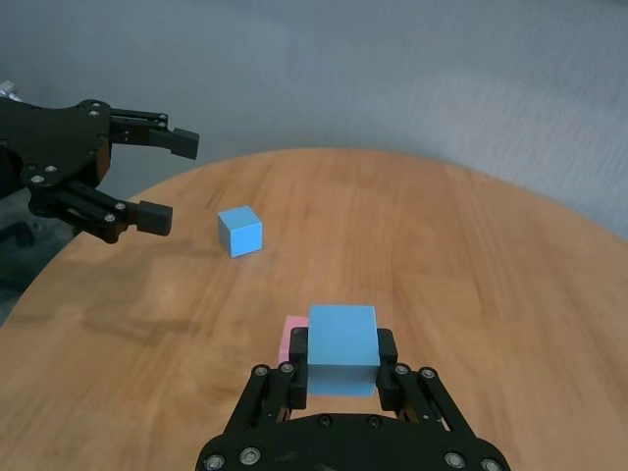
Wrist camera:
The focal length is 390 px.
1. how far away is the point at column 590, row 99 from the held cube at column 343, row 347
442 mm
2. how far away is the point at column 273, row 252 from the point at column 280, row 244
13 mm
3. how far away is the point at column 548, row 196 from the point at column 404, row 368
447 mm
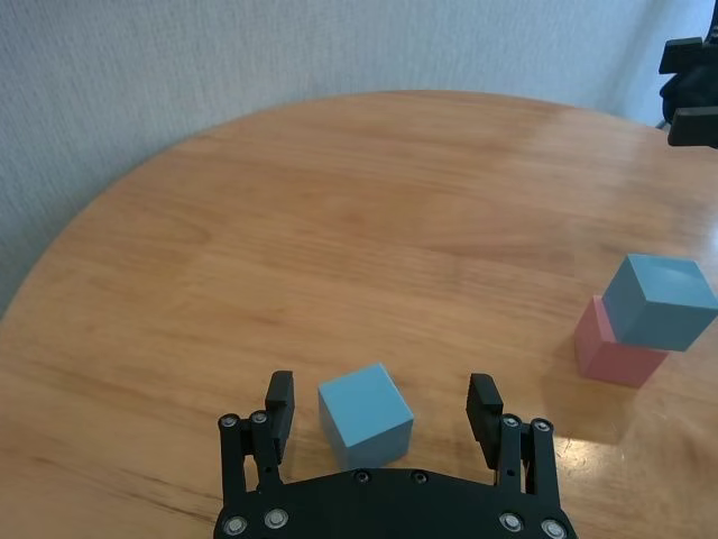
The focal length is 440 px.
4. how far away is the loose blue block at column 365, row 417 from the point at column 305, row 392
51 mm
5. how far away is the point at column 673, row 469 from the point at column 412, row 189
243 mm
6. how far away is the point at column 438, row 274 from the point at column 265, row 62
307 mm
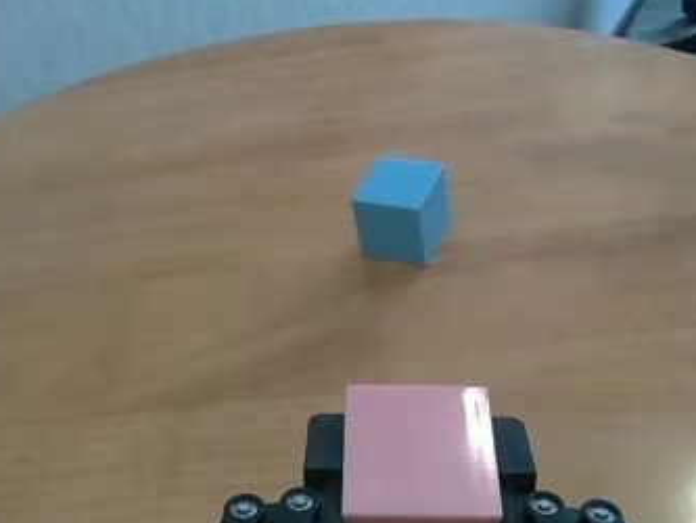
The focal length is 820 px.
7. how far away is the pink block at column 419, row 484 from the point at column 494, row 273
187 mm
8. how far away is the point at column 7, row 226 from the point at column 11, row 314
70 mm
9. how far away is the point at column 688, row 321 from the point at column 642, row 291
21 mm
